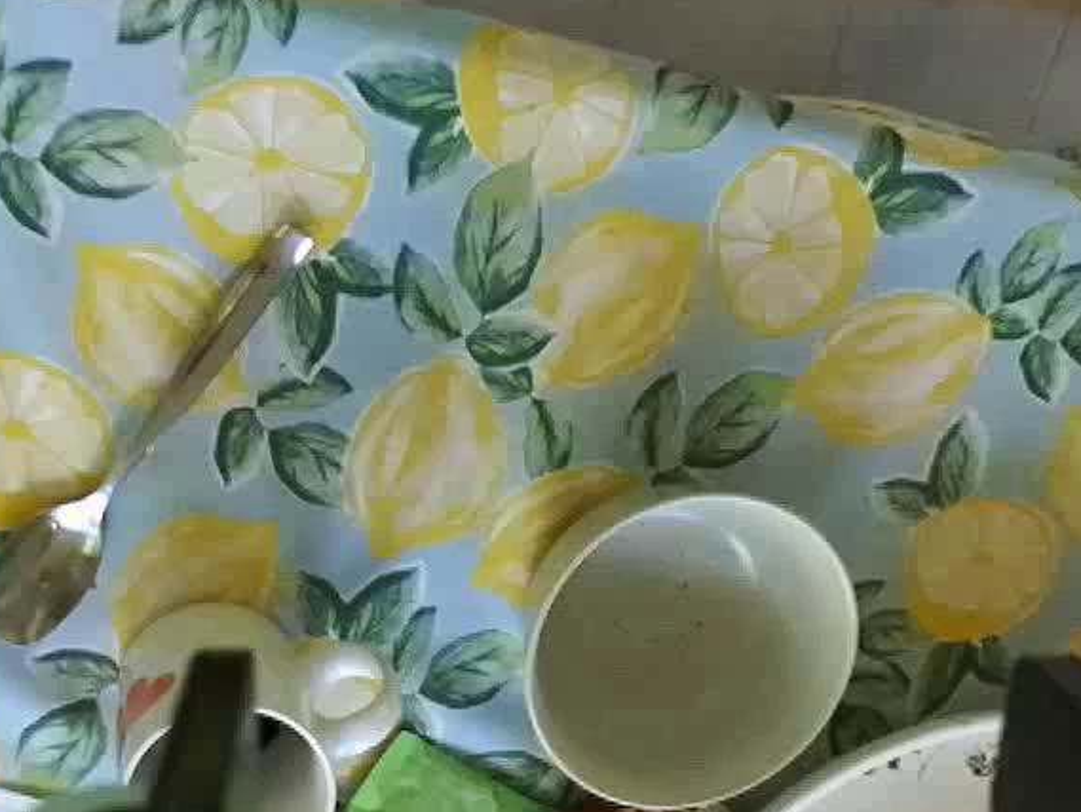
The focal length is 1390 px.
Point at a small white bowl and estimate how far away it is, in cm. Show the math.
Pixel: (696, 630)
Opposite edges: (529, 651), (853, 651)
Size in pixels = 853 − 529 = 324 px
Real size ≈ 13.8 cm
Depth = focal length × real size / size in pixels = 1390 × 13.8 / 324 = 59.2 cm
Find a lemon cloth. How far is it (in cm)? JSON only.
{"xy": [679, 282], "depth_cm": 58.9}
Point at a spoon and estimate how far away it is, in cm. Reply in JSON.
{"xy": [44, 567], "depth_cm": 56.4}
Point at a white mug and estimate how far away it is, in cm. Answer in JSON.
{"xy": [323, 687], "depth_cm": 58.1}
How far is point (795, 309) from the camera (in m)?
0.60
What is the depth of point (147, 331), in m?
0.56
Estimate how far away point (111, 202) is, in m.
0.54
